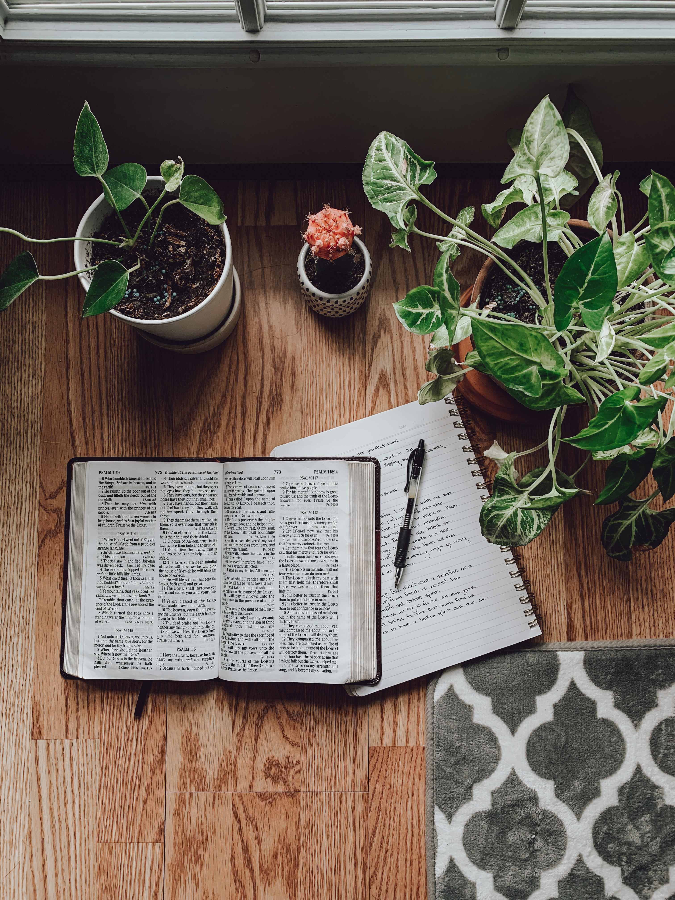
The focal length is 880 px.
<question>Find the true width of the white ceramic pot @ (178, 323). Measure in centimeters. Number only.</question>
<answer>15.3</answer>
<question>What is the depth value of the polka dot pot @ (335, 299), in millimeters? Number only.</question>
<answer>814</answer>
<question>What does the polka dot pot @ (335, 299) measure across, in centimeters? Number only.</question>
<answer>7.5</answer>
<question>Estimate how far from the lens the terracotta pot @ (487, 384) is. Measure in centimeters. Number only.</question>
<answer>78.3</answer>
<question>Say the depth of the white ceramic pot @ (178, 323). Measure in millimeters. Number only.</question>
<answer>753</answer>
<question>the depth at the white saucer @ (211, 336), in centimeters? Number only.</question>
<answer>82.7</answer>
